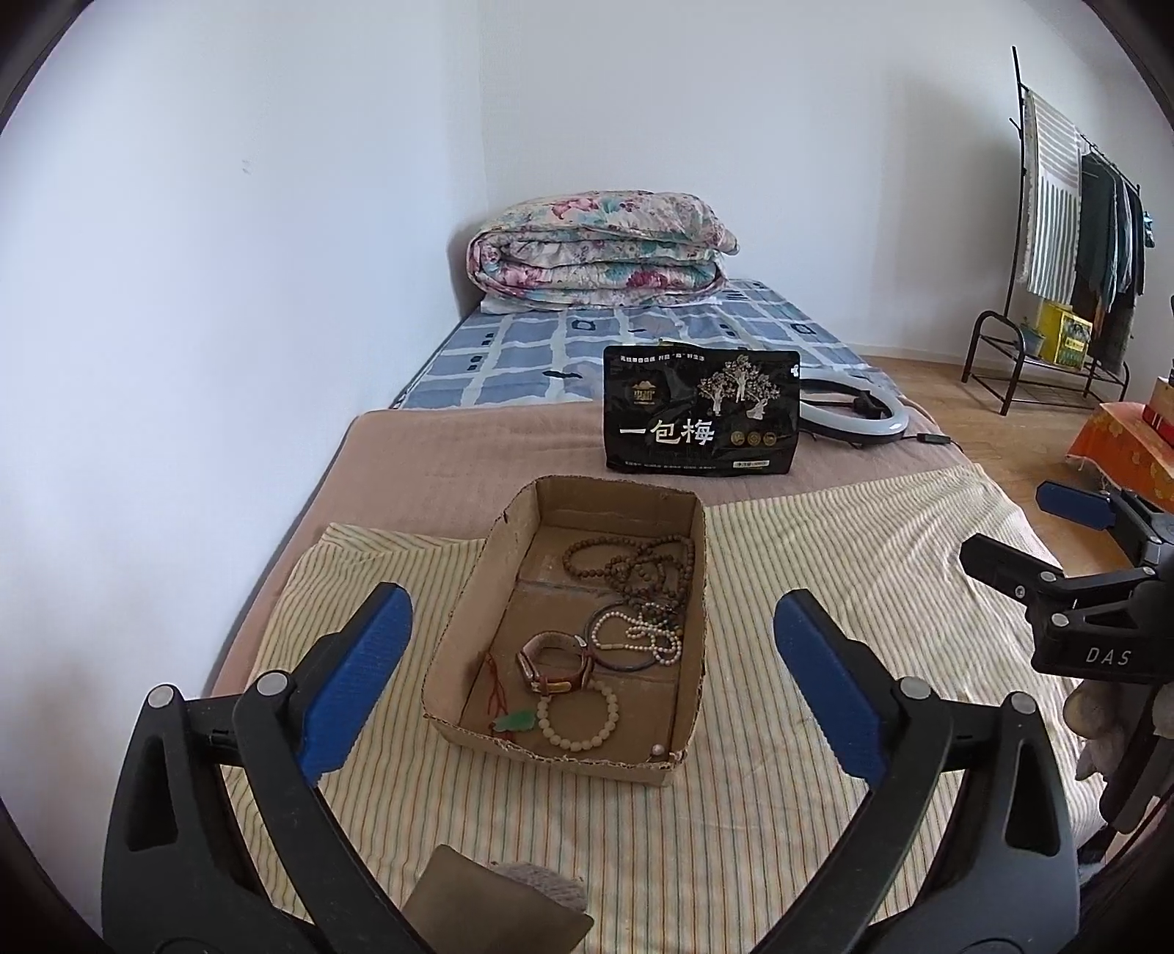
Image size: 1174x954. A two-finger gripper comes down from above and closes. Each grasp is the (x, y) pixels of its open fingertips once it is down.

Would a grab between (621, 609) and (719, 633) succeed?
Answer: Yes

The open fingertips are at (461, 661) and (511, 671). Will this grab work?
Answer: No

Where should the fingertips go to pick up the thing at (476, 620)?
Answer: [[624, 616], [713, 625]]

